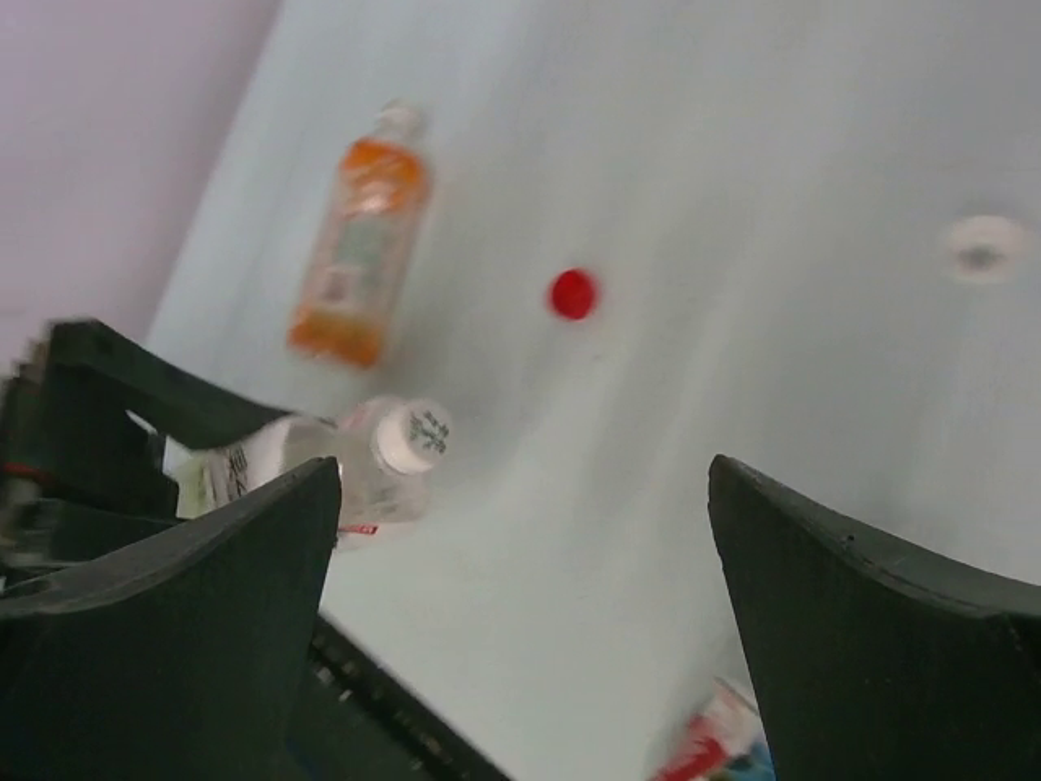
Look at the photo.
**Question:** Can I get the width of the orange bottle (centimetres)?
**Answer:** 6.9

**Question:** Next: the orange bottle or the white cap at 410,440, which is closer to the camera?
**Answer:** white cap

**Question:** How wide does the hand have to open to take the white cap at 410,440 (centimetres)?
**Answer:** 3.6

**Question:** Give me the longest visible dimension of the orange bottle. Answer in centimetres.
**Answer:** 21.5

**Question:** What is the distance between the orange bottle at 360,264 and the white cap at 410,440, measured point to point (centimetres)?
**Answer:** 24.9

